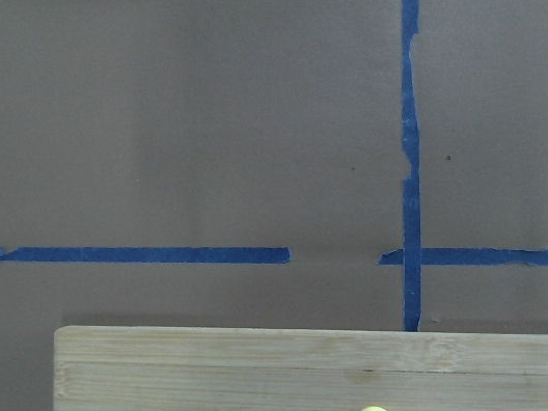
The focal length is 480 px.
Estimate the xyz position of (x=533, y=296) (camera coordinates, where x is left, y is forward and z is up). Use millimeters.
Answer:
(-147, 270, -51)

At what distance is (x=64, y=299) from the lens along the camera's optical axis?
1.040 ft

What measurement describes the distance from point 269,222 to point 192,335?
82mm

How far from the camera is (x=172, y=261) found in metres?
0.306

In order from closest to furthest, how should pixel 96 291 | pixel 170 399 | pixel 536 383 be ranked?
1. pixel 536 383
2. pixel 170 399
3. pixel 96 291

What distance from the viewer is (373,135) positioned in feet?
0.954

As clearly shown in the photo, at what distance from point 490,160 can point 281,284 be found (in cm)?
14.3

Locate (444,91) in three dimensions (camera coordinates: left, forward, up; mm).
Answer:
(-101, 286, 67)

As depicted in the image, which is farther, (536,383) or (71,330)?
(71,330)

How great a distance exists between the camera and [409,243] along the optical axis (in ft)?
0.929

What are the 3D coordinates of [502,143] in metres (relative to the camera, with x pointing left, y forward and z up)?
(-0.132, 0.278, 0.036)

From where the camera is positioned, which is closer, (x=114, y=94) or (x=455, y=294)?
(x=455, y=294)

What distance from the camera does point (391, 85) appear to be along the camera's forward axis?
0.954 feet

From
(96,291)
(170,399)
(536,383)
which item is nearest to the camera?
(536,383)

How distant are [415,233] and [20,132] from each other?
0.270 meters

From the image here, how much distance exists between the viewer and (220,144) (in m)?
0.306

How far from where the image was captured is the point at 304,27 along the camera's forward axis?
11.89 inches

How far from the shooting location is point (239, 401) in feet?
0.905

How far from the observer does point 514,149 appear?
0.277m

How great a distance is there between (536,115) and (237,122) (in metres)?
0.176

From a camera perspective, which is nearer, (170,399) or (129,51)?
(170,399)

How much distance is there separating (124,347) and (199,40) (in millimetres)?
199

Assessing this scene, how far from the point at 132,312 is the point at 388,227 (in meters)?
0.171
